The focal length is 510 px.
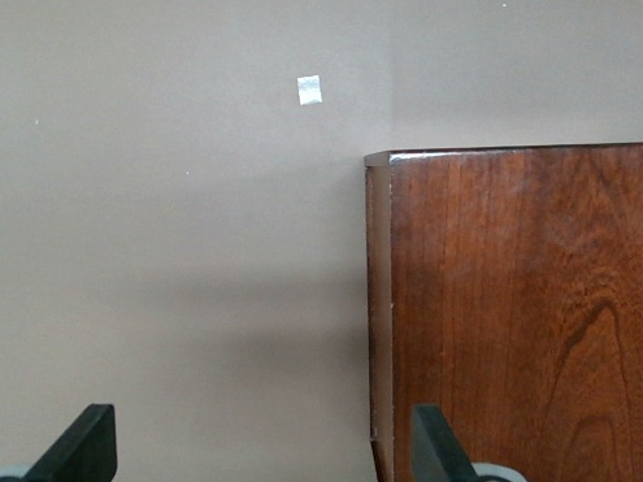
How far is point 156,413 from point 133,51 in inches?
16.70

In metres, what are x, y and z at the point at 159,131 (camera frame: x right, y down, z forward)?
(-0.183, -0.123, 0.554)

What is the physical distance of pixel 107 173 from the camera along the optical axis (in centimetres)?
56.0

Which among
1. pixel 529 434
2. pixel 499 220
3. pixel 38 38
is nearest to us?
pixel 499 220

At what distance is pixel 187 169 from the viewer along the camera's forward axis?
56.1 centimetres

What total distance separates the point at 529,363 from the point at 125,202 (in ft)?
1.450

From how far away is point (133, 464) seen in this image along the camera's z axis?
613 millimetres

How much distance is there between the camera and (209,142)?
0.557 meters

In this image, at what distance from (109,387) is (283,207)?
30.4cm

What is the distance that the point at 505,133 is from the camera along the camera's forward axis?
22.05 inches

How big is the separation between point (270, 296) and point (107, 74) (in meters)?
0.311

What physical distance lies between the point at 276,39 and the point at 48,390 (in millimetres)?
495

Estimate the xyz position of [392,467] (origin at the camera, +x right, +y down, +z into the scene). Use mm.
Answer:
(55, 174, 395)

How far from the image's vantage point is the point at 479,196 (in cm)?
36.2

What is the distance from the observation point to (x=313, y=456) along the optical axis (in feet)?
2.013

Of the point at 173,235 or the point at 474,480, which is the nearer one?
the point at 474,480

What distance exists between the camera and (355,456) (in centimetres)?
61.4

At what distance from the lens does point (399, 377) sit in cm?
38.0

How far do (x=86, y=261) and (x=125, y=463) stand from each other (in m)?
0.254

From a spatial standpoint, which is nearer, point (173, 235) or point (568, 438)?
point (568, 438)

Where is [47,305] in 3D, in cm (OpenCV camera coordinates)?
(-32.6, 7.7, 58.2)

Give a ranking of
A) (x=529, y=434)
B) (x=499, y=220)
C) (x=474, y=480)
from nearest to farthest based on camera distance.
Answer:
(x=474, y=480) < (x=499, y=220) < (x=529, y=434)
